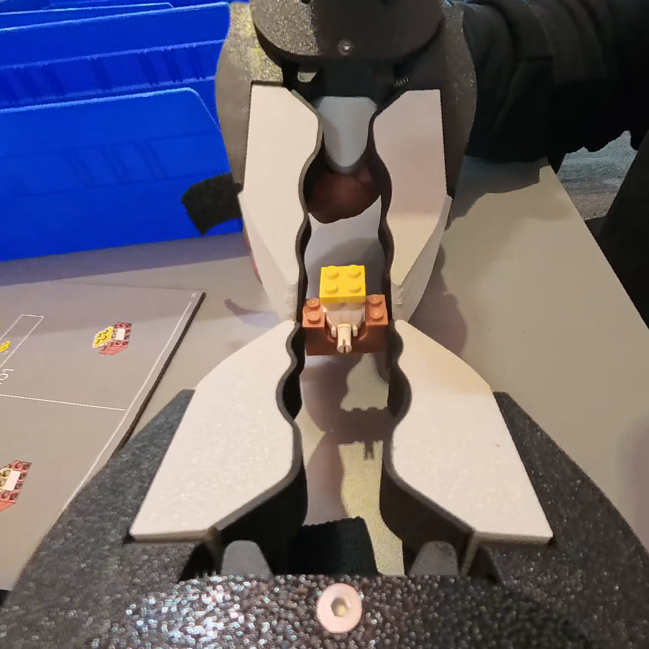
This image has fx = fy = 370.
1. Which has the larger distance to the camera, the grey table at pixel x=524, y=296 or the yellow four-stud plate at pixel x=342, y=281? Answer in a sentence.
When the grey table at pixel x=524, y=296 and the yellow four-stud plate at pixel x=342, y=281 are compared by camera distance, the farther is the grey table.
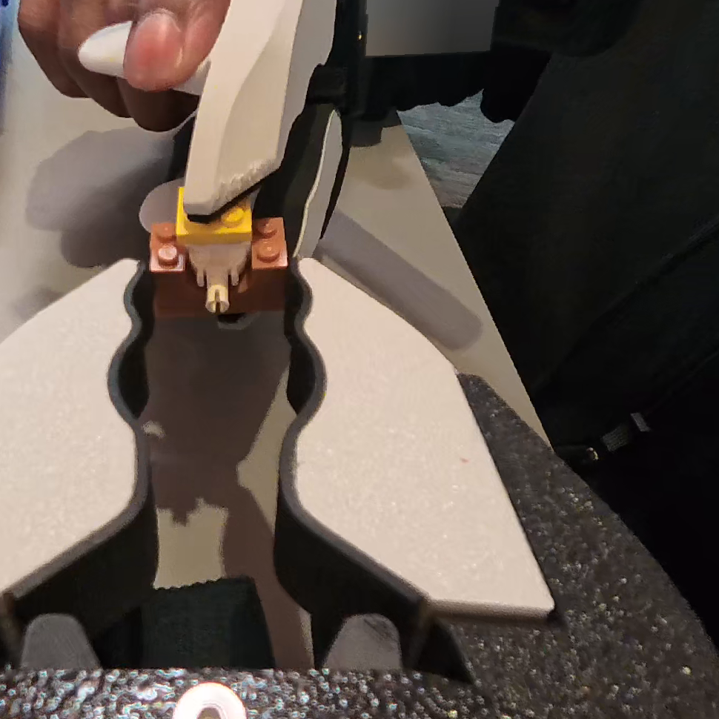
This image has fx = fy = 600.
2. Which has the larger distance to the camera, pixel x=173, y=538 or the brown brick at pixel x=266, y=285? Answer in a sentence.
When pixel x=173, y=538 and the brown brick at pixel x=266, y=285 are compared by camera distance, the farther is pixel x=173, y=538.
